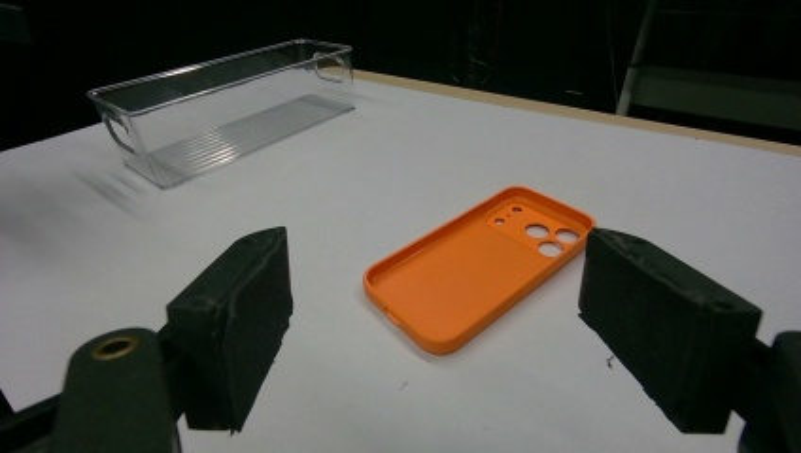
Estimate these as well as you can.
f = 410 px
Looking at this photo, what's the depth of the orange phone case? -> 25.7 centimeters.
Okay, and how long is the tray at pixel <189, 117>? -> 25.4 centimeters.
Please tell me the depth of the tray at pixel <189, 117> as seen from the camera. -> 36.0 centimeters.
